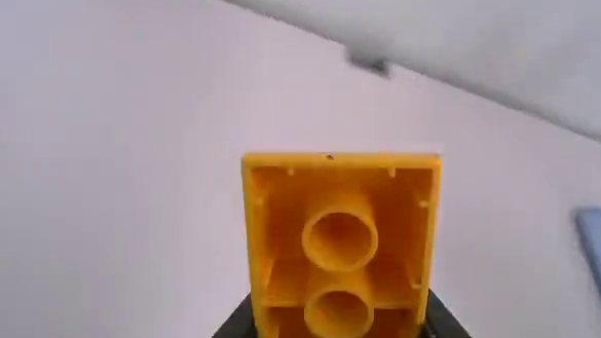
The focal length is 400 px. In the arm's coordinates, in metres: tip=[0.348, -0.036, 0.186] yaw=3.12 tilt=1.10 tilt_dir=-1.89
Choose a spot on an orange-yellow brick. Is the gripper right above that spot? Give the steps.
Orange-yellow brick: at (344, 288)
Going straight down, the gripper lands at: (339, 308)
Gap right in the picture ≈ -0.011 m
Gap up in the picture ≈ -0.001 m
Picture right, in the arm's axes = (cos(yaw), sin(yaw)) = (cos(3.12), sin(3.12)) = (-1.000, 0.022)
Picture up, in the arm's axes = (-sin(yaw), cos(yaw)) = (-0.022, -1.000)
Move = gap right · picture right + gap up · picture up = -0.011 · (-1.000, 0.022) + (-0.001) · (-0.022, -1.000) = (0.011, 0.001) m
New position = tip + move = (0.348, -0.036) + (0.011, 0.001) = (0.359, -0.035) m
Length of the move = √(0.011² + 0.001²) = 0.011 m
Lined up (within 0.02 m)? 0.011 < 0.02, so yes
